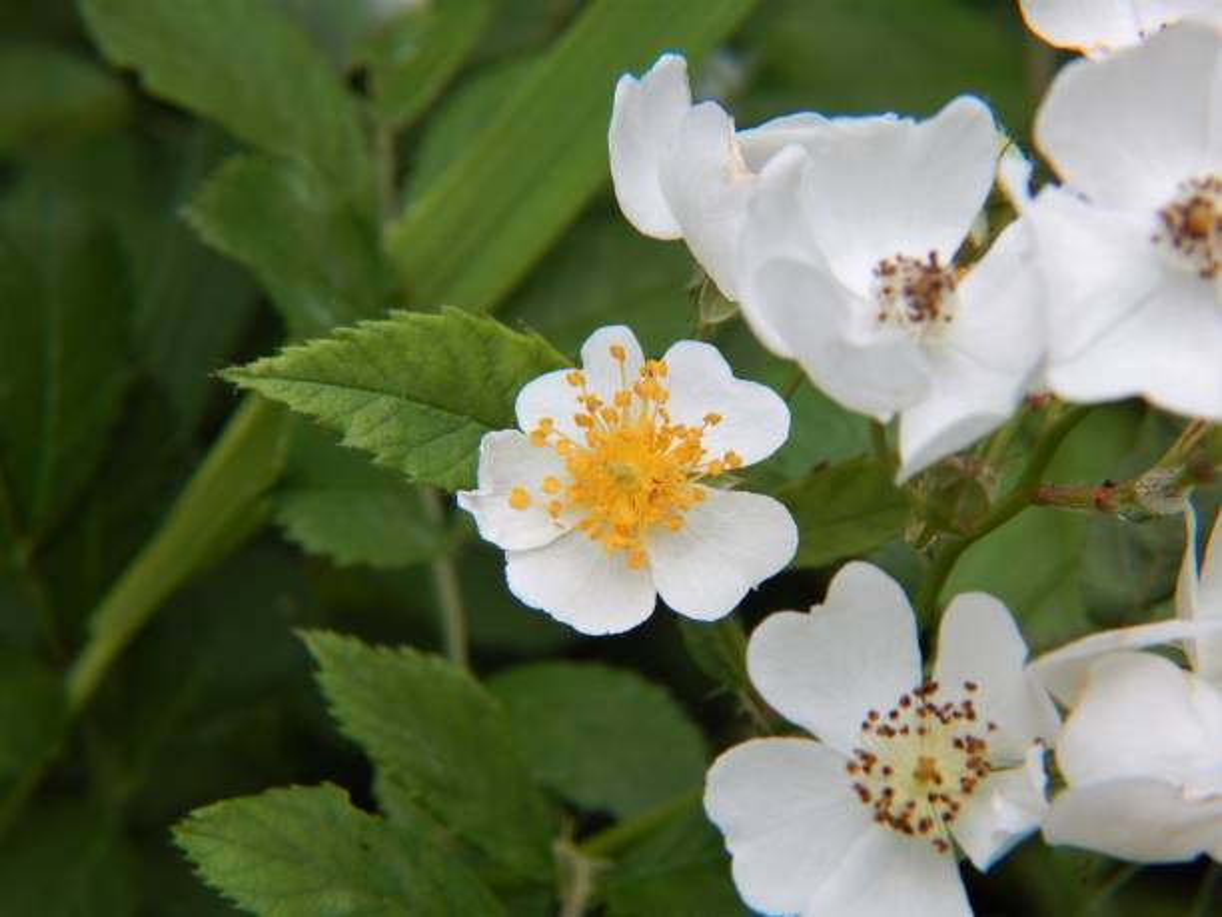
width (the pointed leaflet at (410, 386)) = 1.1 centimeters
point-to-point distance the pointed leaflet at (410, 386)–the flower stem at (995, 514) = 4.2 centimeters
object width the white flower at (897, 278) = 2.3 centimeters
the green stem at (184, 538)_width = 0.5 centimeters
the yellow flower center at (625, 462) measured width = 1.3 centimeters
